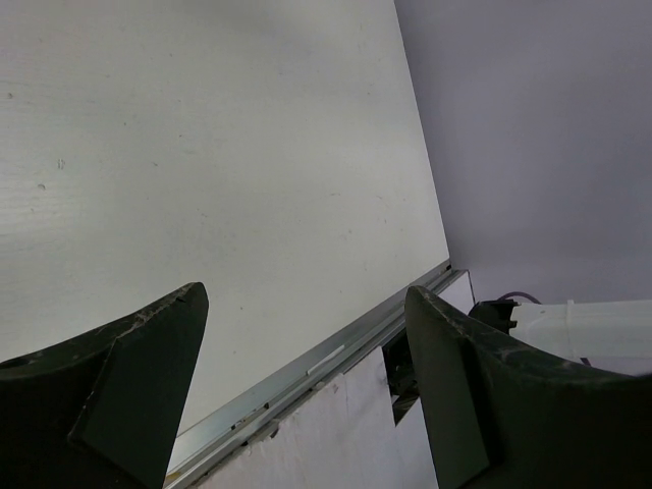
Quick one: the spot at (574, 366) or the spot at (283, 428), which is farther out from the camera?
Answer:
the spot at (283, 428)
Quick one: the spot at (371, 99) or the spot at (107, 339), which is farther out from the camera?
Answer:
the spot at (371, 99)
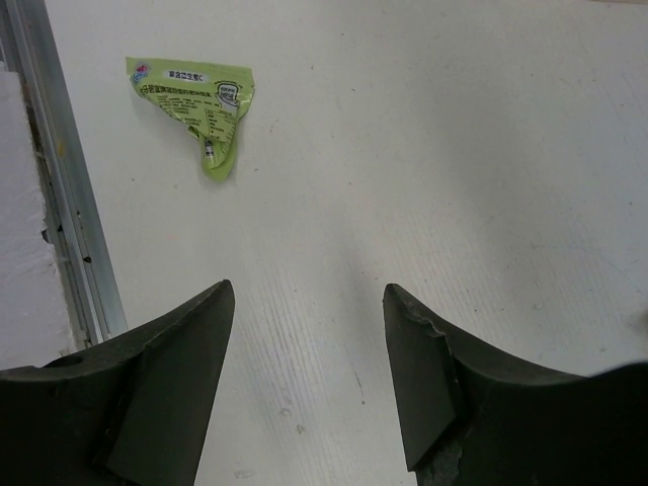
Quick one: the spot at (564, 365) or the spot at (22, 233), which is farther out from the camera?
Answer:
the spot at (22, 233)
